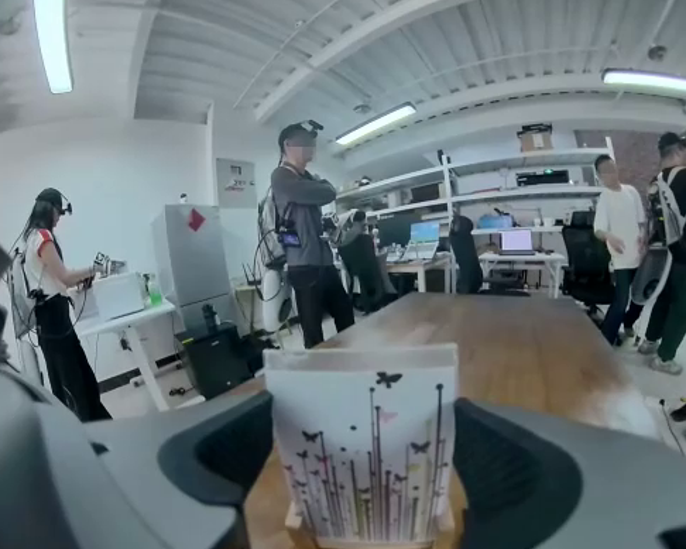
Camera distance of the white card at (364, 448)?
0.07 metres
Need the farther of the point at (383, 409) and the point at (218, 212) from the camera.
the point at (218, 212)
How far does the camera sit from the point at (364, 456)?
0.07 metres
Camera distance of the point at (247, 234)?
2.42 metres
